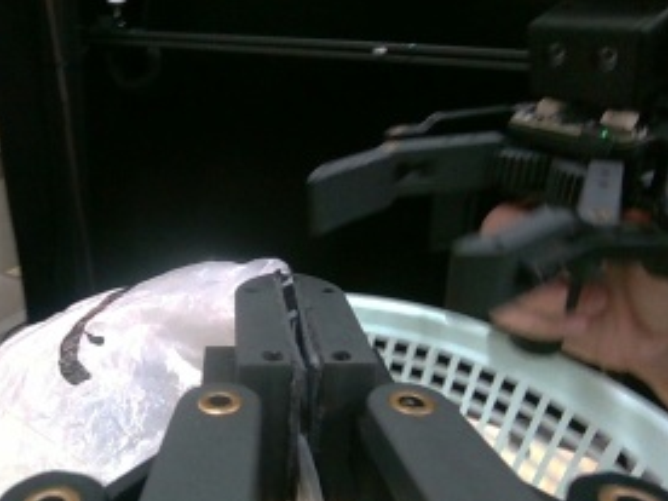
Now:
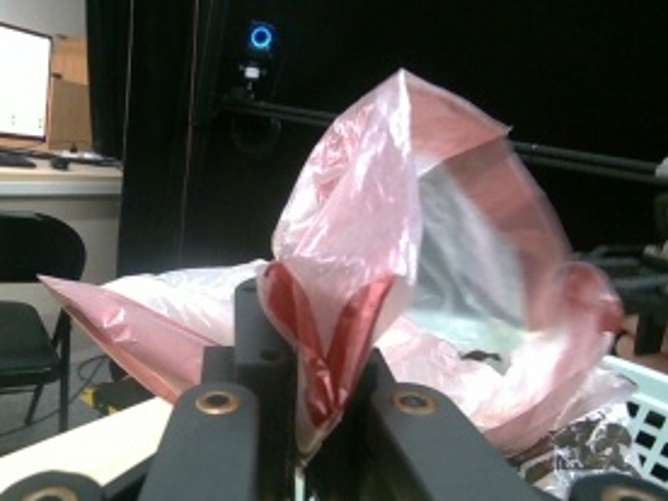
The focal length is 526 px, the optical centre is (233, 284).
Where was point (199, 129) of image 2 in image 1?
[71, 69]
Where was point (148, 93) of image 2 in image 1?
[3, 37]
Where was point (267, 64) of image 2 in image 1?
out of view
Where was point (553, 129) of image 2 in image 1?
[429, 26]
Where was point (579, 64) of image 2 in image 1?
out of view
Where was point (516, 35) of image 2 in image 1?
out of view
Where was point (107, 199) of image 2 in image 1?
out of view
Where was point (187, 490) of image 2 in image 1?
on the gripper
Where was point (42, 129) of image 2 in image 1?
out of view
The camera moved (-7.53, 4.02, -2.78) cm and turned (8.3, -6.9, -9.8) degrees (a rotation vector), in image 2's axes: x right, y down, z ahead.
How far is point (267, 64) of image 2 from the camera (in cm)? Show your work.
Same point in image 1: out of view, so can't triangulate
Depth: about 153.4 cm
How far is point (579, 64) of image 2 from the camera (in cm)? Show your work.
Same point in image 1: out of view, so can't triangulate
Depth: about 111.2 cm
